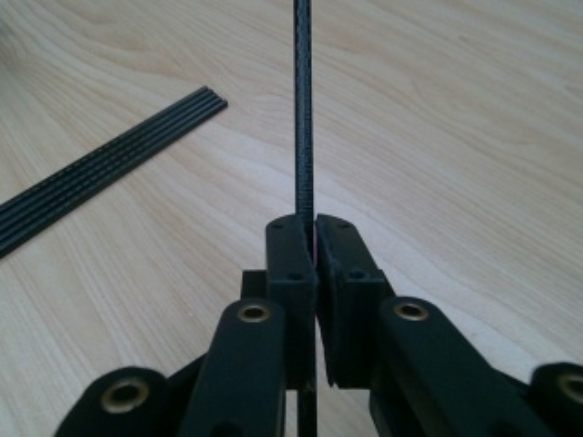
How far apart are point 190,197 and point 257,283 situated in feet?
0.418

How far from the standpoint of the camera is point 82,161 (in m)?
0.216

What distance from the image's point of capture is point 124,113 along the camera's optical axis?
241mm

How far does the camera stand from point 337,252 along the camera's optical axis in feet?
0.292

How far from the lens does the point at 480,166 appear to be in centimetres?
21.7

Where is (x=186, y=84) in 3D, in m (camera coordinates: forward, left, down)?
(0.256, 0.069, -0.088)

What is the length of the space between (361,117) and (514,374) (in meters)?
0.152

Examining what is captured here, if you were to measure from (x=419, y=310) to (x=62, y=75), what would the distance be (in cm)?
28.5

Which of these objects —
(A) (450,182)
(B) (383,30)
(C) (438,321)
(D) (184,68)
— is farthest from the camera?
(B) (383,30)

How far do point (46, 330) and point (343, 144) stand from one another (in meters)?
0.174

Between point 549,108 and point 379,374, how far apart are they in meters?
0.234

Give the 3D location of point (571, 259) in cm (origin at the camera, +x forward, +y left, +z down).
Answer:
(18.7, -12.8, 1.9)

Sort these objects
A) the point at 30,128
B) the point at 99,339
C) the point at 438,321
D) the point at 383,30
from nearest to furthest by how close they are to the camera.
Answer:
the point at 438,321, the point at 99,339, the point at 30,128, the point at 383,30

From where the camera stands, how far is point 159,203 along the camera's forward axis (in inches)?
8.04

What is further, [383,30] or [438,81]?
[383,30]

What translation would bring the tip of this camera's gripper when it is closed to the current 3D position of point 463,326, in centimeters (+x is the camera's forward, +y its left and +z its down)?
(5.7, -6.9, 3.7)

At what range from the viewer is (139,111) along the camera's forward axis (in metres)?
0.241

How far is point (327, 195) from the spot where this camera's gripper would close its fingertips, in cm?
9.8

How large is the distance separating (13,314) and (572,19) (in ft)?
1.295

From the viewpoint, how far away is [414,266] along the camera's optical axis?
18.5cm

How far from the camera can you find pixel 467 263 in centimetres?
18.6

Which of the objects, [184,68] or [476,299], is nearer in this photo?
[476,299]

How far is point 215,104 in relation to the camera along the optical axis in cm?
24.3

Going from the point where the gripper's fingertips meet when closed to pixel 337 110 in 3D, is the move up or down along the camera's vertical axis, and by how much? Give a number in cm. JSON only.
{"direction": "up", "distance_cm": 7.4}

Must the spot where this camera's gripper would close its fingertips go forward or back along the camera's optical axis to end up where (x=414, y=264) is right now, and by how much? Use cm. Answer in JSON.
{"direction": "forward", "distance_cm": 7.3}

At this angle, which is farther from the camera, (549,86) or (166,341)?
(549,86)

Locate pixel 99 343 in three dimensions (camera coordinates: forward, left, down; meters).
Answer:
(0.164, 0.082, 0.053)
